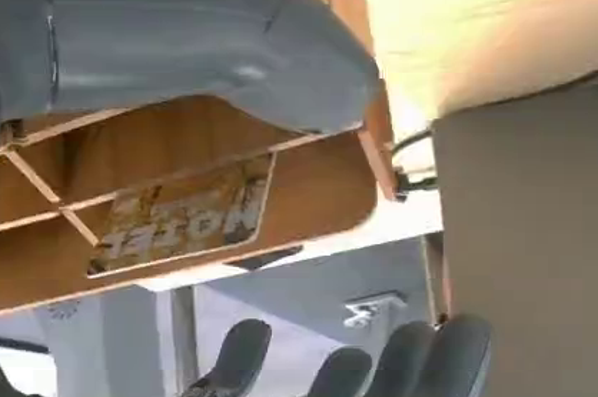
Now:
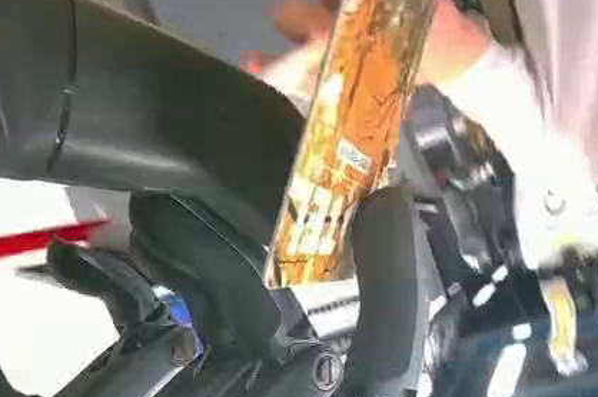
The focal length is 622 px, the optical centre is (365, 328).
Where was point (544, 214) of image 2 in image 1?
out of view
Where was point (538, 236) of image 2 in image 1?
out of view
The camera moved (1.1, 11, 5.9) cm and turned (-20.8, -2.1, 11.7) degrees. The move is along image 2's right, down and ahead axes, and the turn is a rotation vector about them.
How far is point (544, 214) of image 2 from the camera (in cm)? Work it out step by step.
In image 1: out of view, so can't triangulate
Depth ≈ 186.2 cm
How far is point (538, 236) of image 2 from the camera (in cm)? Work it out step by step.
In image 1: out of view, so can't triangulate
Depth ≈ 188.6 cm
